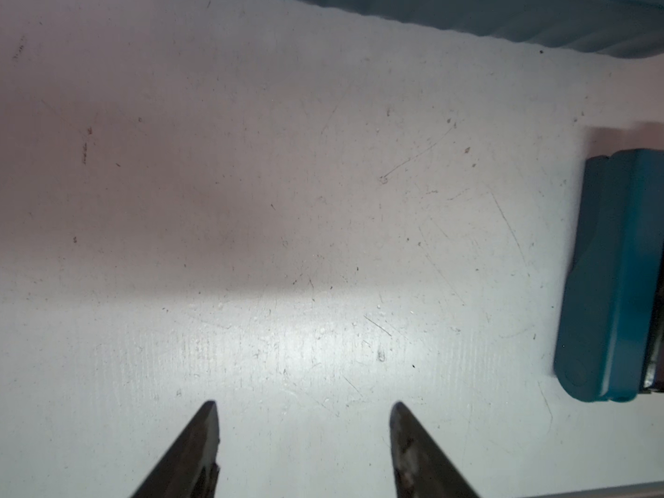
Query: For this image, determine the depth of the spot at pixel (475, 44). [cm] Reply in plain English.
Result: Looking through the camera, the spot at pixel (475, 44) is about 19.3 centimeters away.
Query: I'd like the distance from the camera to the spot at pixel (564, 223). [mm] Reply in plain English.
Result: The spot at pixel (564, 223) sits 220 millimeters from the camera.
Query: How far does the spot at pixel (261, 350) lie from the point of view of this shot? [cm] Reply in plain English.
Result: In camera coordinates, the spot at pixel (261, 350) has a depth of 18.2 centimeters.
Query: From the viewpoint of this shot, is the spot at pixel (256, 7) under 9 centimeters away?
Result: no
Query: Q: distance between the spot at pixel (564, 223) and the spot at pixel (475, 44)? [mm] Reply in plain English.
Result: The segment joining the spot at pixel (564, 223) and the spot at pixel (475, 44) has a length of 120 millimeters.
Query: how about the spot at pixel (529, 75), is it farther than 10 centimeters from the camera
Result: yes
